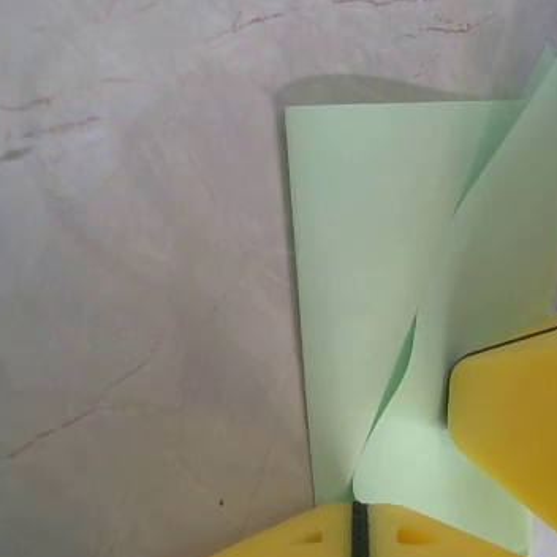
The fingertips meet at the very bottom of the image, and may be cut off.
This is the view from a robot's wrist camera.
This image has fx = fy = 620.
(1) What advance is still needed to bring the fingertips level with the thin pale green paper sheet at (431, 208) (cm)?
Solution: 2.8 cm
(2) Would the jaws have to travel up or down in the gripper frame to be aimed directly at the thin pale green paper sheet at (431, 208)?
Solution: Up
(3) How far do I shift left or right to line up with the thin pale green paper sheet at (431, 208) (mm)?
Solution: Right by 11 mm
